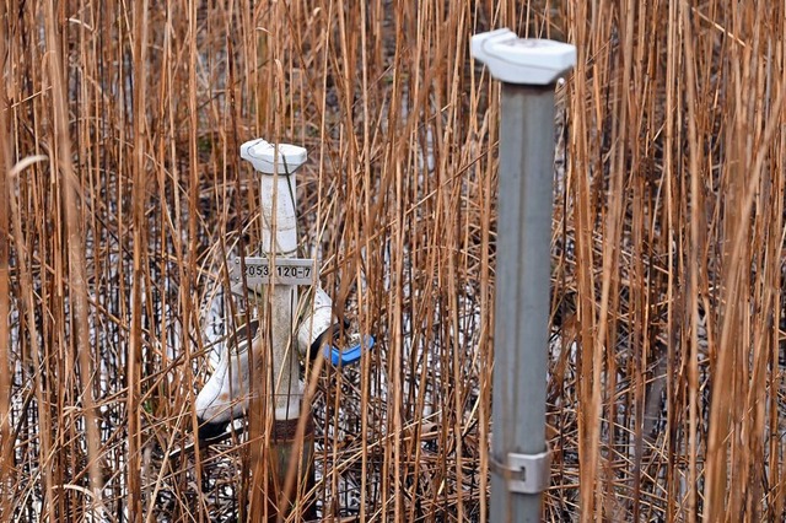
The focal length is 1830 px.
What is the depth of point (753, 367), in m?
2.802
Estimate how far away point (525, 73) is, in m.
2.174
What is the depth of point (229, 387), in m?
3.157
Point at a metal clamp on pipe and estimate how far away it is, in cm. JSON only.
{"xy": [525, 472], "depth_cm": 229.3}
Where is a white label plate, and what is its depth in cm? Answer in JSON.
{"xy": [265, 270], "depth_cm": 307.2}
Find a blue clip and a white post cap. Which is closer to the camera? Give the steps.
Blue clip: pixel (348, 352), depth ≈ 312.5 cm
White post cap: pixel (522, 57), depth ≈ 216.8 cm
Compare the depths: 216.8 < 312.5
Closer to the camera: white post cap
